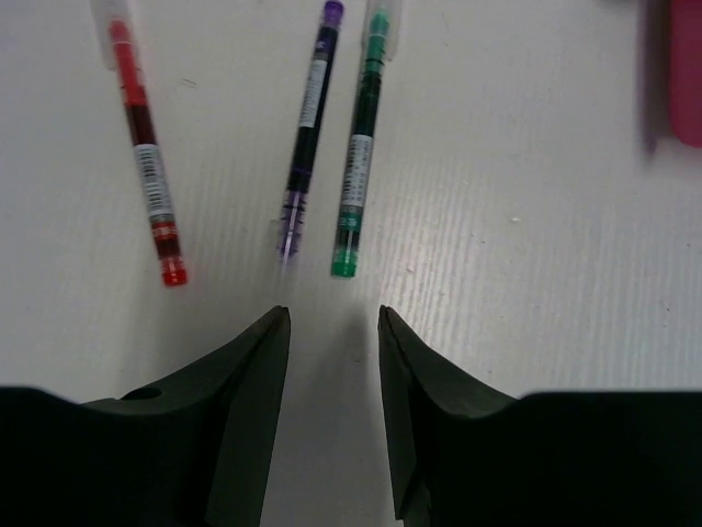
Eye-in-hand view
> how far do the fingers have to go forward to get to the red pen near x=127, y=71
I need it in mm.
95 mm
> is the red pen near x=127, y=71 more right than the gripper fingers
no
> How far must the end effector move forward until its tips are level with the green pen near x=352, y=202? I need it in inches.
2.1 in
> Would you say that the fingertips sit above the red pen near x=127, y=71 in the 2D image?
no
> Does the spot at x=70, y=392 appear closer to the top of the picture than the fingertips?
no
